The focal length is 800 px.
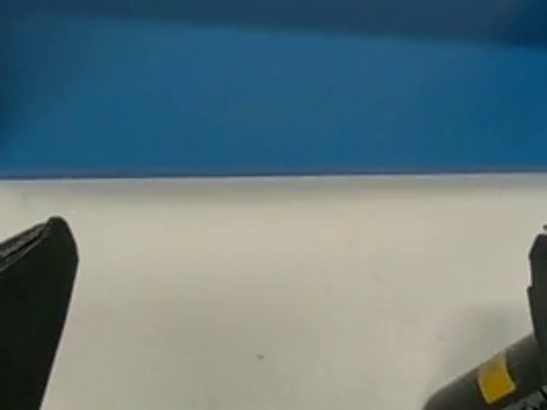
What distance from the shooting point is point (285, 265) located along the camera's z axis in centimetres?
50.7

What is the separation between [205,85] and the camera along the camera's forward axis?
0.537 metres

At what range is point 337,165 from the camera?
0.543 meters

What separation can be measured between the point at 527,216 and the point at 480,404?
210 millimetres

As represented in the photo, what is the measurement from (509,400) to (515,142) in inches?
10.35

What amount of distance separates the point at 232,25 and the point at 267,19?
0.029 m

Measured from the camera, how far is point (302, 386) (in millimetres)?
474

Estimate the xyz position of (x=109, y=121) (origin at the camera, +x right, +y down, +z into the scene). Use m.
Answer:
(-0.100, -0.052, 0.500)

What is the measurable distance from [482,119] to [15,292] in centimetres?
52.4

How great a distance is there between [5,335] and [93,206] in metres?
0.366

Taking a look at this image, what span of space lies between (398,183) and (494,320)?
114 millimetres

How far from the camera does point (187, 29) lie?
1.812ft

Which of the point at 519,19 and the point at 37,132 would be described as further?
the point at 519,19

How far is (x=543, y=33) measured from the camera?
0.675m

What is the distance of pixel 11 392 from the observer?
0.417ft

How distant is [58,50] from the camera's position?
512mm

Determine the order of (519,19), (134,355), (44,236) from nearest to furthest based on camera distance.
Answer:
(44,236) → (134,355) → (519,19)

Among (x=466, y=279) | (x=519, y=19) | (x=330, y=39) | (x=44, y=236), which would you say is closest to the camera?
(x=44, y=236)

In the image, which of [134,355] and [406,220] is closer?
[134,355]

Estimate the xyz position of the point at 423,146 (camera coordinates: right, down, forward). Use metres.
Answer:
(0.109, -0.043, 0.574)

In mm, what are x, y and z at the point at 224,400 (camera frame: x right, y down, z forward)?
(-27, 108, 457)

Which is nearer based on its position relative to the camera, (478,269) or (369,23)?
(478,269)

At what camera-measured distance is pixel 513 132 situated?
0.610 meters
